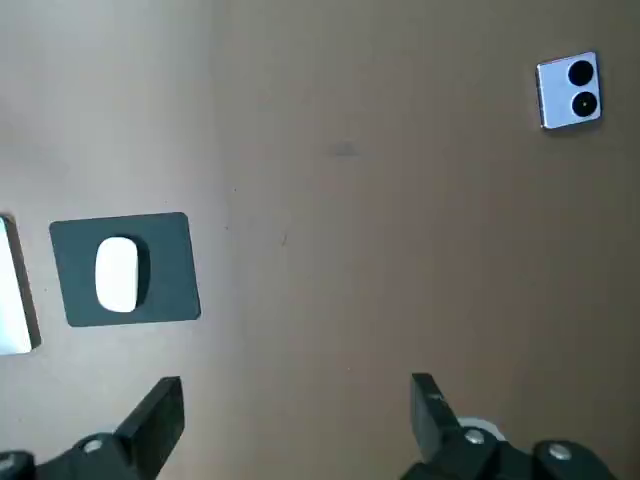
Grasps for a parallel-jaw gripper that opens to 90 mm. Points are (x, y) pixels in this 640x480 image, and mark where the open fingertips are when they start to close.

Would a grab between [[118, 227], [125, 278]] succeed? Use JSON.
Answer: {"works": false, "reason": "finger_hits_object"}

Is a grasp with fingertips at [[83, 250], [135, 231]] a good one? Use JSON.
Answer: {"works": false, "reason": "slips"}

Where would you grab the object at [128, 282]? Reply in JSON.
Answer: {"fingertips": [[93, 270], [151, 274]]}

